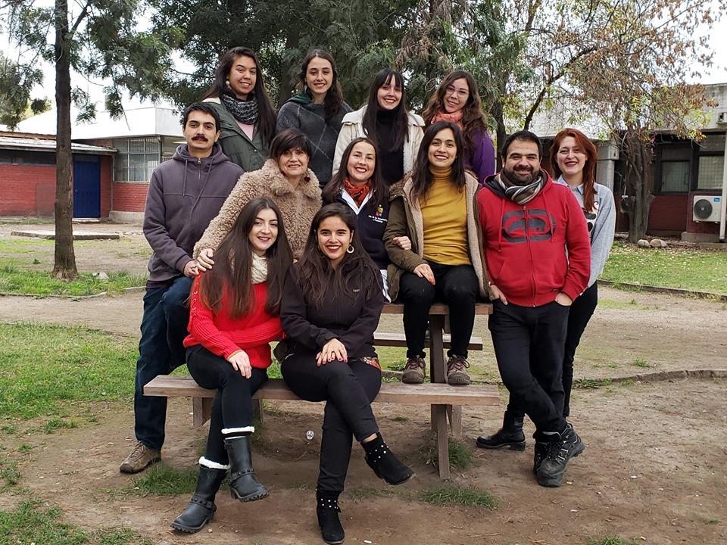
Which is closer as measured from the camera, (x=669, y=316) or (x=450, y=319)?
(x=450, y=319)

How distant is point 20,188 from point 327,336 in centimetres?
2763

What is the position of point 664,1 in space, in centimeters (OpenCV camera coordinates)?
(669, -603, 1714)

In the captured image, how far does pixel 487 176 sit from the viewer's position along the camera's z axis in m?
4.65

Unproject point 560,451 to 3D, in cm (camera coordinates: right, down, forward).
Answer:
(109, 99, 427)

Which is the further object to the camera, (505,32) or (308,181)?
(505,32)

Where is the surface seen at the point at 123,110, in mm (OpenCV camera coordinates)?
(-3797, -2565, 12180)

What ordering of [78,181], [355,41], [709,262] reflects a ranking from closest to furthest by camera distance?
1. [355,41]
2. [709,262]
3. [78,181]

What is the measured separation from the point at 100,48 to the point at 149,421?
27.9 feet

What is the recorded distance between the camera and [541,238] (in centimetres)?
415

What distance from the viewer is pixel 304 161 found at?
14.0 feet

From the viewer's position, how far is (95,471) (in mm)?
4277

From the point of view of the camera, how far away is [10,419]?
514 cm

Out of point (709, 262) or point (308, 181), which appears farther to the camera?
point (709, 262)

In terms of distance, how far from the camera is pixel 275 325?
392cm

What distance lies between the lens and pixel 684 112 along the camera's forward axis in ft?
57.5

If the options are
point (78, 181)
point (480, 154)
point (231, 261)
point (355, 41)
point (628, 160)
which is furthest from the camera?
point (78, 181)

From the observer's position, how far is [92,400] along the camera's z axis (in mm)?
5645

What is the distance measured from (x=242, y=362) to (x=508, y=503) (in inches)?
60.8

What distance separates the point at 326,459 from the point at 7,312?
23.0 feet

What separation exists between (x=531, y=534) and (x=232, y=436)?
1469 millimetres

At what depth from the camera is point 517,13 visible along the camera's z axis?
16.7 metres

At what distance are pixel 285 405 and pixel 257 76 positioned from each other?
7.92ft
